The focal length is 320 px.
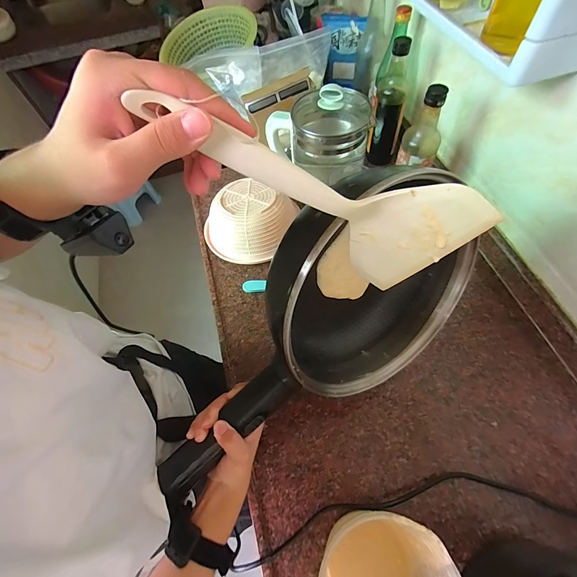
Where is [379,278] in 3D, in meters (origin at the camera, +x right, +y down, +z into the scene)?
(0.087, -0.009, 0.302)

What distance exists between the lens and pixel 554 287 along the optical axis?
51.1 cm

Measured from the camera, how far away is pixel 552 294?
0.517 m

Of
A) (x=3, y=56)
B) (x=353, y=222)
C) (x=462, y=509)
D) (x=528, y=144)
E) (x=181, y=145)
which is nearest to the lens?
(x=181, y=145)

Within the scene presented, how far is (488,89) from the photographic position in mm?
521

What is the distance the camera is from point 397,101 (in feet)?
2.086

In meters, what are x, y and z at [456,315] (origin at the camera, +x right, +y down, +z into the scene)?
(0.302, 0.048, 0.567)

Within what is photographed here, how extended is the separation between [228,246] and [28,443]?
474mm

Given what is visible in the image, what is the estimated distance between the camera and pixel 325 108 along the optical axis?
0.588 metres

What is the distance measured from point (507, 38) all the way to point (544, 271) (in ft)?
1.130

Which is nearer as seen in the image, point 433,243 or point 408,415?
point 433,243

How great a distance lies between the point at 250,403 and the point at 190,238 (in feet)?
4.946

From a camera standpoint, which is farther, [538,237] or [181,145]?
[538,237]

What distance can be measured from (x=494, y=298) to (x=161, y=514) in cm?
60.7

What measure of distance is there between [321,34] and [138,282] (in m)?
1.533

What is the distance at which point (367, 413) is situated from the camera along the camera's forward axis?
0.496 m

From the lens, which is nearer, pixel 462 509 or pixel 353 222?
pixel 353 222

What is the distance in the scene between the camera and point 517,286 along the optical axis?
1.835 feet

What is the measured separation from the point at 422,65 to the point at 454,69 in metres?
0.098

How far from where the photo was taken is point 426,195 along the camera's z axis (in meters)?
0.230

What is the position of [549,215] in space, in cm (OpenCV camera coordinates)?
(39.8, -11.1, 48.1)

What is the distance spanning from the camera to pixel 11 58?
131.1 cm

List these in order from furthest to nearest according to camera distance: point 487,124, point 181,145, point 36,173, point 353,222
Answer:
point 487,124, point 353,222, point 36,173, point 181,145
